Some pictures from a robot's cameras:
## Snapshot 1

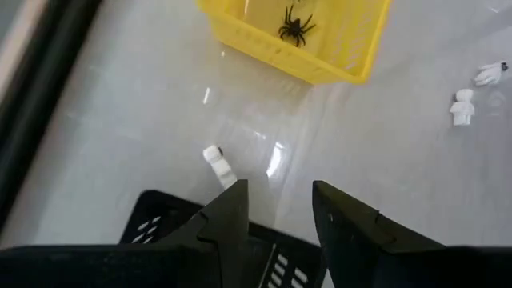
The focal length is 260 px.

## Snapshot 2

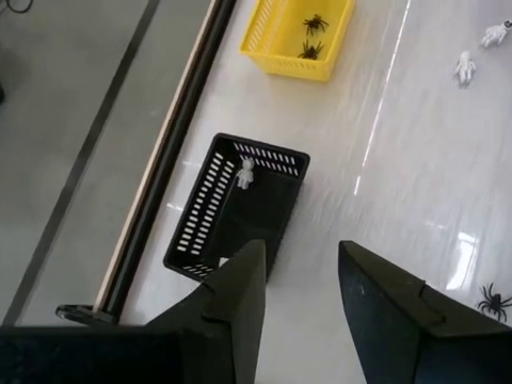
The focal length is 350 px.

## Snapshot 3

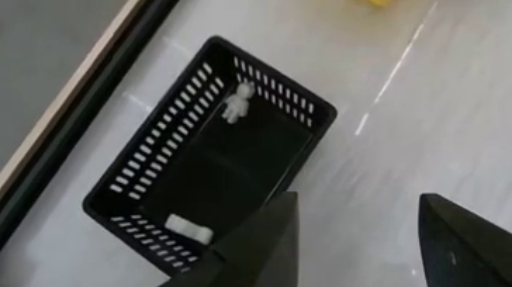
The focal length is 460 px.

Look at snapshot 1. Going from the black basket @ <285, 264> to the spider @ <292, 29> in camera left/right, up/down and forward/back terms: 0.9 cm right, 17.5 cm up and 3.0 cm forward.
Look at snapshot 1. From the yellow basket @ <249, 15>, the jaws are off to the right as seen in the photo.
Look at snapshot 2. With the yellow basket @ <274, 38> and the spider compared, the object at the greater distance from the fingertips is the yellow basket.
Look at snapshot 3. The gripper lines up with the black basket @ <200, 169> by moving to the left.
